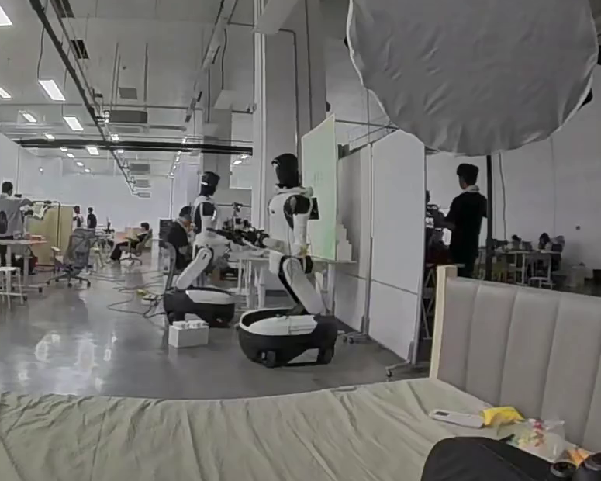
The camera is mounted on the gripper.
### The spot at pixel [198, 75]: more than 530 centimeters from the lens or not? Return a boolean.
True

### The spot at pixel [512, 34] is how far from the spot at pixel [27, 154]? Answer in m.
Approximately 7.945 meters

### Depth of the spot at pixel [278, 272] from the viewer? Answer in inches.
Approximately 131.7 inches

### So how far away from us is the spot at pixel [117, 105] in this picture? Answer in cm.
Approximately 754.5 centimeters

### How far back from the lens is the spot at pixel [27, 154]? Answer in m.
Approximately 6.796 meters

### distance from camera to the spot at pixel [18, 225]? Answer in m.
Approximately 5.435 meters

